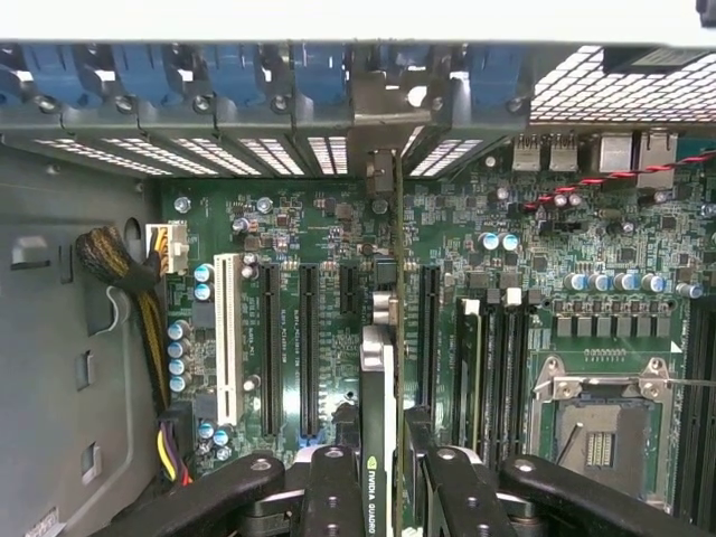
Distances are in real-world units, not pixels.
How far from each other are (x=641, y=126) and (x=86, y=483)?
0.28m

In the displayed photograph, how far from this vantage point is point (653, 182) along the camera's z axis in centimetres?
19.6

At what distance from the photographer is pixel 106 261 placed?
0.518 ft

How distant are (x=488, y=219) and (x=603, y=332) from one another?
0.08m

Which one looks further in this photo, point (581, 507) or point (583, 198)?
point (583, 198)

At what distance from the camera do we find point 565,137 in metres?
0.20

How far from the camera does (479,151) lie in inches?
5.94

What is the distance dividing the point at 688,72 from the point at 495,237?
0.340ft

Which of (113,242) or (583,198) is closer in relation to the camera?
(113,242)

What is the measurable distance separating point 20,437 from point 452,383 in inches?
7.24

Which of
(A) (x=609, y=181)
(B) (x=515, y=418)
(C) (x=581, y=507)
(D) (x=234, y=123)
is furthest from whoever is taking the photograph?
(B) (x=515, y=418)

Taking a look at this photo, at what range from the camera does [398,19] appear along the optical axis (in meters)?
0.07

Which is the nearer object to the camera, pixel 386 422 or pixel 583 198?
pixel 386 422

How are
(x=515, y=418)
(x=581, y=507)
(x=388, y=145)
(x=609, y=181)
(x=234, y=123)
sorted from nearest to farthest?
1. (x=581, y=507)
2. (x=234, y=123)
3. (x=388, y=145)
4. (x=609, y=181)
5. (x=515, y=418)

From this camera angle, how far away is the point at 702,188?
226 mm

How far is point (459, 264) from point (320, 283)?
72 mm

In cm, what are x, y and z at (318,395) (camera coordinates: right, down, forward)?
(-2.0, 6.4, 23.3)

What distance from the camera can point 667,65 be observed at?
9.3 cm

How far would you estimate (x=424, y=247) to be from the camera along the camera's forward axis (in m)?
0.23

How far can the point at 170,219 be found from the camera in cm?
22.5

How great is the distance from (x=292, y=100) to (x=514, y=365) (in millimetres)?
181

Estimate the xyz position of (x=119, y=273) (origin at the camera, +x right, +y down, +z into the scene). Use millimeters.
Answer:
(-87, 0, 161)

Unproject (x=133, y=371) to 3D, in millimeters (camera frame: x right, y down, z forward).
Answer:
(-107, 47, 210)
